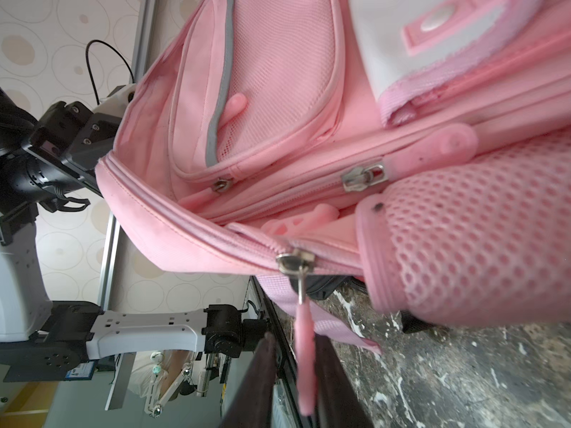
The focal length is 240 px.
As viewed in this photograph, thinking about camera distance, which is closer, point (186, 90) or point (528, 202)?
point (528, 202)

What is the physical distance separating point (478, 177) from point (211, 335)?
52.2 cm

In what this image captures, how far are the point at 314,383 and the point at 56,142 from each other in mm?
338

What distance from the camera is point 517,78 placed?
0.291 feet

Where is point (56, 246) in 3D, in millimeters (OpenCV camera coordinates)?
(-621, 82, 672)

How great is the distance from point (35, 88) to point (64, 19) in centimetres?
16.8

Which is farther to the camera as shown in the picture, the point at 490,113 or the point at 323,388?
the point at 490,113

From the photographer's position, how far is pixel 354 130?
137mm

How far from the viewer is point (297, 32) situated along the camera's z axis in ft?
0.574

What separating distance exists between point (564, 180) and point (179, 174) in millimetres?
201

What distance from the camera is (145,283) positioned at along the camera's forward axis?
0.774 meters

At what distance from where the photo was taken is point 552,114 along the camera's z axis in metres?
0.081

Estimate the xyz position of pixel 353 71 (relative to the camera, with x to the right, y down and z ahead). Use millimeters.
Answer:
(41, -80, 144)

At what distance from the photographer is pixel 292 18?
0.184 meters

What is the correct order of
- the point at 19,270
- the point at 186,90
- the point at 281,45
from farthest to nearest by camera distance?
the point at 19,270 → the point at 186,90 → the point at 281,45

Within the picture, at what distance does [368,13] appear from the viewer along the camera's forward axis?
0.142 m

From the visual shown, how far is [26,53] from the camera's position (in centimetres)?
57.7
